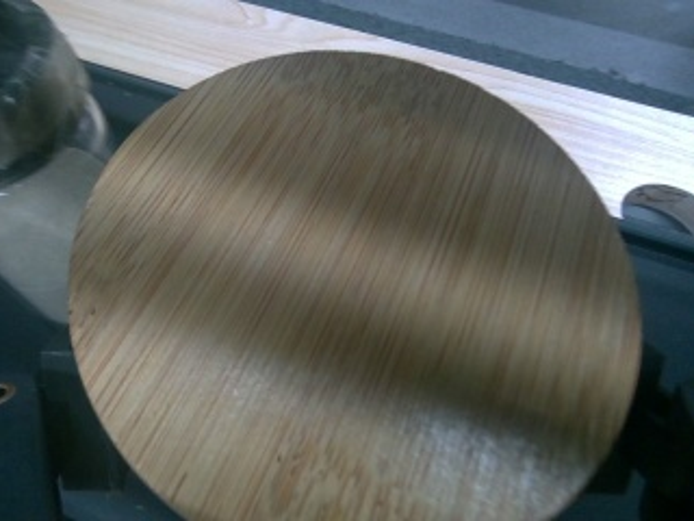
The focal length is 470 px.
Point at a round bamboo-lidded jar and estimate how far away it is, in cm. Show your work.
Location: (354, 294)
Opposite edges: (70, 286), (634, 286)
Apparent size = 634 − 70 = 564 px
Actual size ≈ 8.2 cm
Distance from the camera = focal length × actual size ÷ apparent size = 470 × 8.2 ÷ 564 = 6.8 cm
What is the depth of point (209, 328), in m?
0.07
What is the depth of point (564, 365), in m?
0.06
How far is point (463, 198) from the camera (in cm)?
7.4
